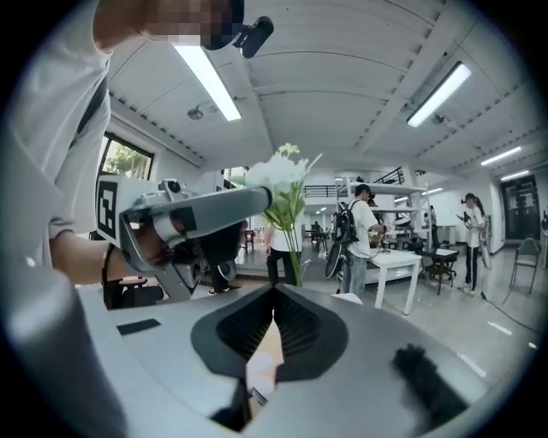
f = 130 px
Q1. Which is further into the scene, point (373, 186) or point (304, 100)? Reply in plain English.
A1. I'd go with point (373, 186).

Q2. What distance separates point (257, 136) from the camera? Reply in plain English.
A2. I'd say 2.25 meters.

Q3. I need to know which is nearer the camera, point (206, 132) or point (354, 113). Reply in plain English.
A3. Should be point (354, 113).

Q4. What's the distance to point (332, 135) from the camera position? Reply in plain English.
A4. The camera is 2.14 meters from point (332, 135).

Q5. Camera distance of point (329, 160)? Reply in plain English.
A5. Close to 2.56 meters.

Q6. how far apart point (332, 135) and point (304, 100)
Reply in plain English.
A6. approx 1.01 meters

